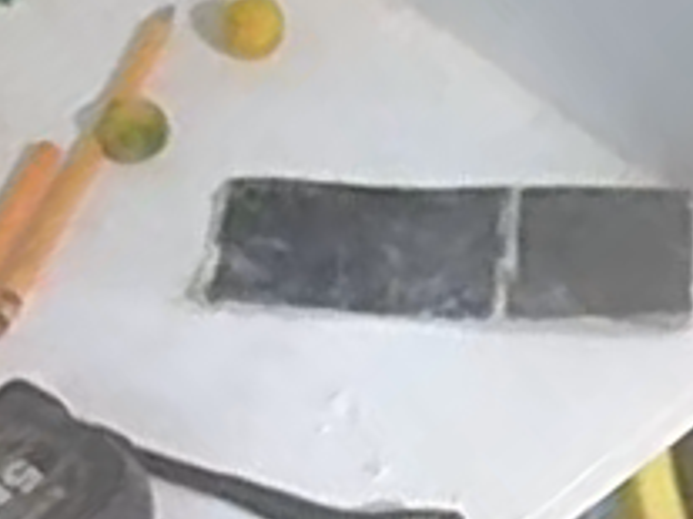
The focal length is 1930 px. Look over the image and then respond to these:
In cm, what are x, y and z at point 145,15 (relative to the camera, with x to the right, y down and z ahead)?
(-7.1, -8.7, 69.3)

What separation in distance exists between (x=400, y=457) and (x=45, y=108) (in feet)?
0.637

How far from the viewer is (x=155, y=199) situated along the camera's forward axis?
625mm

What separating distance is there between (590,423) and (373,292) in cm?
8.2

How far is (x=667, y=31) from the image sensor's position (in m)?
0.580

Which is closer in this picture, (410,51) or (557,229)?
(557,229)

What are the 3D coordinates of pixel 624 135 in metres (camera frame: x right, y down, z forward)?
(0.090, -0.040, 0.625)

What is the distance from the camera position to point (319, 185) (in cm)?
63.0

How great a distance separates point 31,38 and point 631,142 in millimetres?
219

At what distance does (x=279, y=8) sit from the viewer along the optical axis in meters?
0.679

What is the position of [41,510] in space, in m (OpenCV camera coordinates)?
(-0.081, 0.066, 0.510)

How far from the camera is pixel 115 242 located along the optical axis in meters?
0.614

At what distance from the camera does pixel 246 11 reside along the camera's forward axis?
26.54 inches

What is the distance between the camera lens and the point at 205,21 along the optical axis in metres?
0.674

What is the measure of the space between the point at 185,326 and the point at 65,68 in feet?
0.433

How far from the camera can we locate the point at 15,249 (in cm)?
61.6

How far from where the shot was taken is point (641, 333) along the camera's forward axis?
577 mm

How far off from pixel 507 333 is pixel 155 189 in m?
0.128

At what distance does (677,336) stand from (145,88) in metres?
0.201
